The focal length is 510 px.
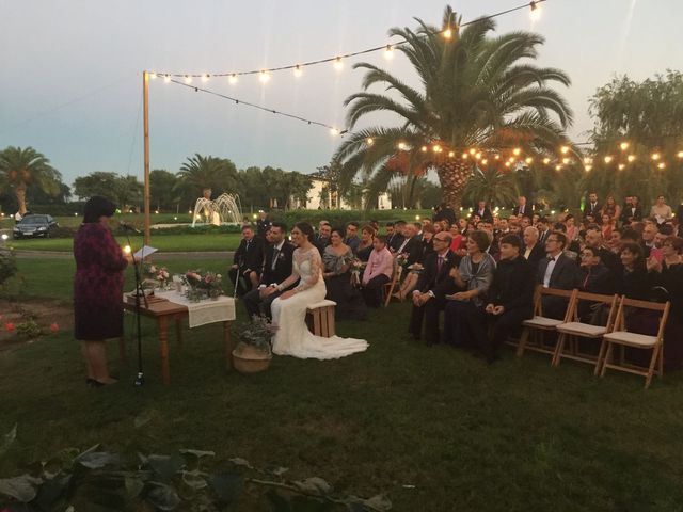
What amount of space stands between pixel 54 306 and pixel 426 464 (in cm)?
863

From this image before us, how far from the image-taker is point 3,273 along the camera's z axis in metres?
9.65

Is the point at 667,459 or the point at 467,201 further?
the point at 467,201

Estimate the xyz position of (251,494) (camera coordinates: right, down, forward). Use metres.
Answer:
(-0.61, 1.63, 3.50)

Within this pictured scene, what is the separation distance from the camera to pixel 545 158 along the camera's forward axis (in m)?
17.7

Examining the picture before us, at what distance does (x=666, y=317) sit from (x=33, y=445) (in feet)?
20.5

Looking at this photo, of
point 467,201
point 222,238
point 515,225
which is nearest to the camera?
point 515,225

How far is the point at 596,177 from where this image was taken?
2533 cm

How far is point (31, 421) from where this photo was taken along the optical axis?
470 cm

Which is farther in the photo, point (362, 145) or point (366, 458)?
point (362, 145)

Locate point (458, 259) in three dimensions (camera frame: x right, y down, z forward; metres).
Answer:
(1.72, 0.05, 7.54)

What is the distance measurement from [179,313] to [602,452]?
4.23 metres

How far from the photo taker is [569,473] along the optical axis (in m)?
3.76

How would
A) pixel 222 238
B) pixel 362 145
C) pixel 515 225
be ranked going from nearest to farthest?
pixel 515 225
pixel 362 145
pixel 222 238

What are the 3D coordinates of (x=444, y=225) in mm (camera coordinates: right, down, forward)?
(2298, -679, 11445)

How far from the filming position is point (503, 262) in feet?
22.0

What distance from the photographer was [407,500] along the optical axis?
3.42 m

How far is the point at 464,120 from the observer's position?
16484 millimetres

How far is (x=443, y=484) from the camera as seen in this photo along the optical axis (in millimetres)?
3615

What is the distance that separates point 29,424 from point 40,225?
30658mm

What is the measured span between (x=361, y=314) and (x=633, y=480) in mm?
5386

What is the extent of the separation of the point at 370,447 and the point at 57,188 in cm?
6080

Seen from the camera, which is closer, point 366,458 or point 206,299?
point 366,458
